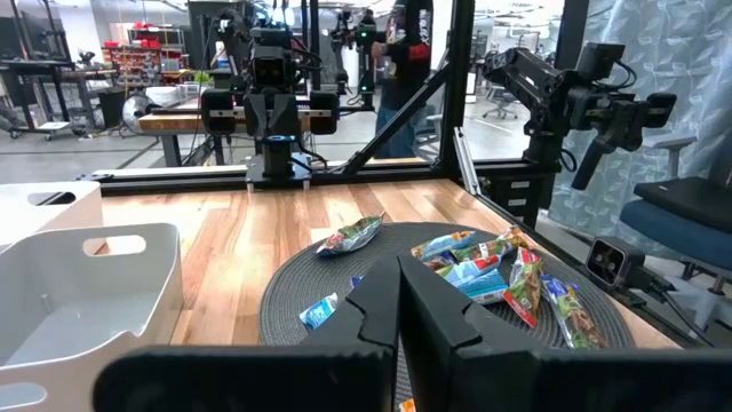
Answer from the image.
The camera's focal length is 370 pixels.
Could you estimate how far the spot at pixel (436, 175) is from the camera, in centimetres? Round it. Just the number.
84
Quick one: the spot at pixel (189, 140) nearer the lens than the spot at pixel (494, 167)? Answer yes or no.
no
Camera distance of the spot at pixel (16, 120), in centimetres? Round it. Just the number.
438
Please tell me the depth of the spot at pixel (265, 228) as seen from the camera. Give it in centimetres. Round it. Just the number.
59
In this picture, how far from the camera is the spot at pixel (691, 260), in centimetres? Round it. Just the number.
143
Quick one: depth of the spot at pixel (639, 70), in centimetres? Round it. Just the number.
219
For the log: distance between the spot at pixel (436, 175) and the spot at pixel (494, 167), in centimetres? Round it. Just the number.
15
